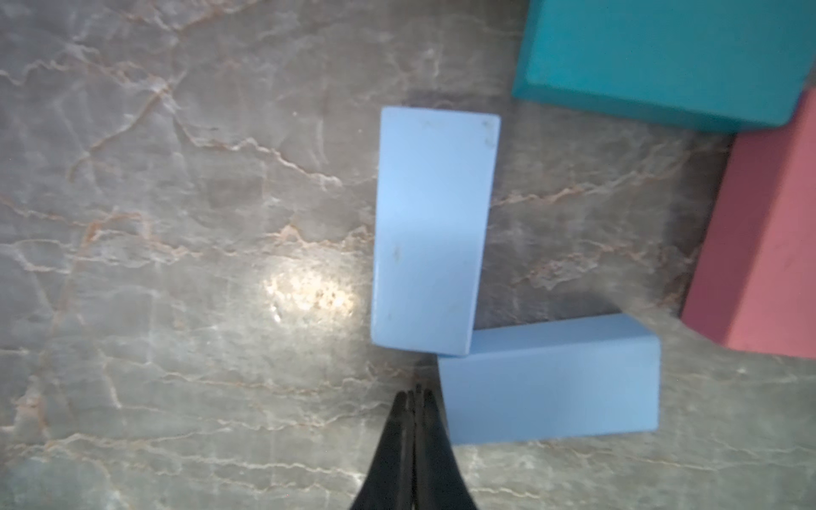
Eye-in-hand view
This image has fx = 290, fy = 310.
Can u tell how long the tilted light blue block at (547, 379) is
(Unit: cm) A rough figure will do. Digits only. 6
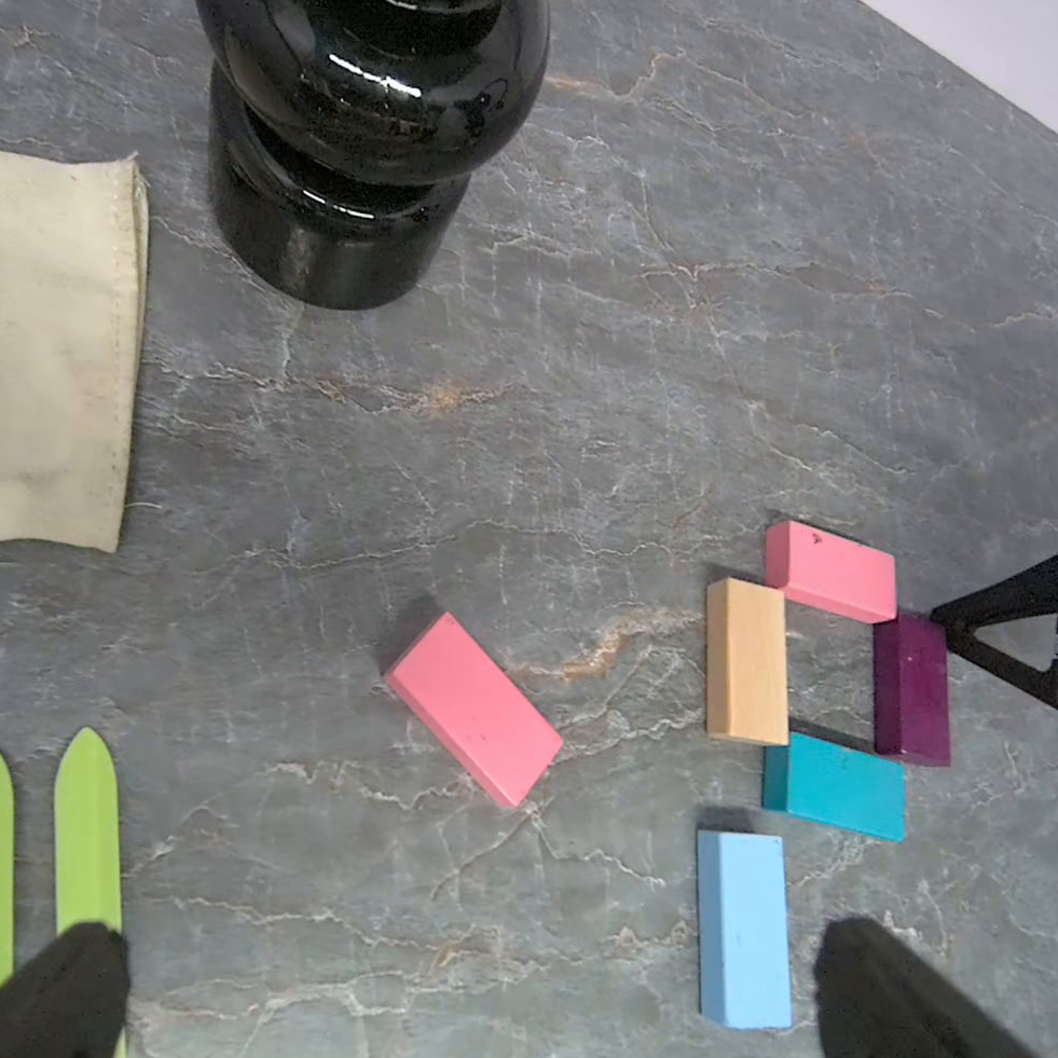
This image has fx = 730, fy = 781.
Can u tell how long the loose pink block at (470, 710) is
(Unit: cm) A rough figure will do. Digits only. 6
